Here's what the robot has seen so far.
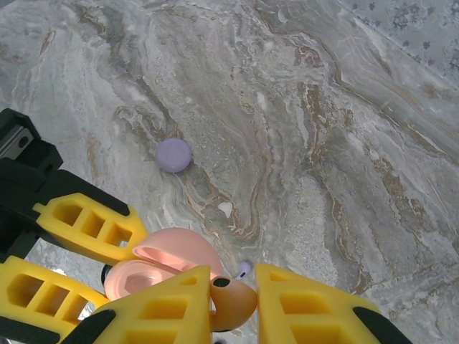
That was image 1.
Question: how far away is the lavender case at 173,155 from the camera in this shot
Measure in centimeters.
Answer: 38.4 centimetres

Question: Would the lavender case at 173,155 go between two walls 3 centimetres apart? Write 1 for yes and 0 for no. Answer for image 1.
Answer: 0

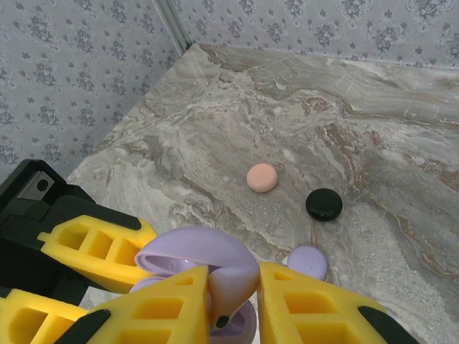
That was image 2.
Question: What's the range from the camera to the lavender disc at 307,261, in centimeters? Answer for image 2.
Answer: 35.0 centimetres

